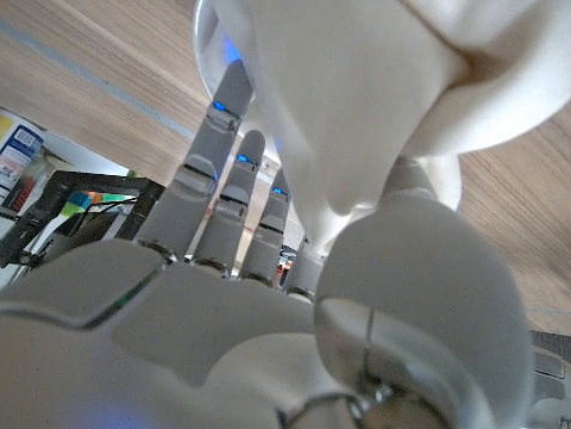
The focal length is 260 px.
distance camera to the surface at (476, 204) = 0.274m
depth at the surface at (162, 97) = 0.295m
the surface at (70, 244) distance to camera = 0.722m
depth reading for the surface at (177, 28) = 0.211m
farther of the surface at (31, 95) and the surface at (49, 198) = the surface at (49, 198)
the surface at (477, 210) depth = 0.282m
